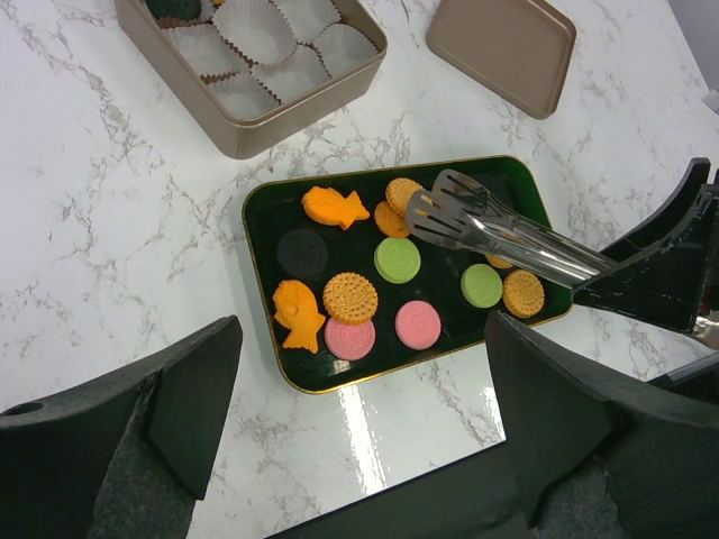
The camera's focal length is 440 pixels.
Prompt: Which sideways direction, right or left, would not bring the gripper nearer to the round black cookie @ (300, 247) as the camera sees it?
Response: right

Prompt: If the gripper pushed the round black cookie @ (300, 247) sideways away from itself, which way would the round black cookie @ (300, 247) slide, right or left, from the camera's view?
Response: left

